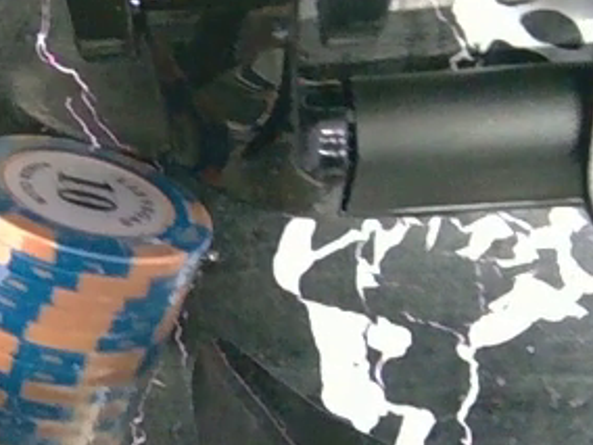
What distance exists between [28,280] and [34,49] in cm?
4.6

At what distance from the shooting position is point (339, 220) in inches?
6.46

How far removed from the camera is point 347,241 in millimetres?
166

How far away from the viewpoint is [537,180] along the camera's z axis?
0.139 meters

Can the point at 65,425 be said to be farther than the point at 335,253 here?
No

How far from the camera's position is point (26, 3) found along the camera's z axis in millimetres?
142

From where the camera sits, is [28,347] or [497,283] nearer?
[28,347]

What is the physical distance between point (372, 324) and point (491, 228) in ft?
0.087

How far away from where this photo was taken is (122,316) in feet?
0.410

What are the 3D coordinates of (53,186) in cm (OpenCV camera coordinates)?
(-3.6, -0.5, 13.0)

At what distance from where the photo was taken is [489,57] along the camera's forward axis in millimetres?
154

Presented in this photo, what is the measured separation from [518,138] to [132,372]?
0.063 meters

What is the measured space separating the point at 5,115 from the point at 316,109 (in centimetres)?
5.5

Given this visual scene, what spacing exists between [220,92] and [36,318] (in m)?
0.039

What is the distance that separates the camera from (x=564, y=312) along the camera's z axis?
176mm

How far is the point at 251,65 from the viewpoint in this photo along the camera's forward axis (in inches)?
4.41

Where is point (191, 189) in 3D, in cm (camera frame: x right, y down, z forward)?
(-1.8, -0.6, 15.8)

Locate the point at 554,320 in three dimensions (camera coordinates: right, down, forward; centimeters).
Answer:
(4.4, 1.8, 17.6)

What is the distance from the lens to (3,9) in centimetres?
14.2

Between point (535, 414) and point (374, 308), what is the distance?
0.127 feet
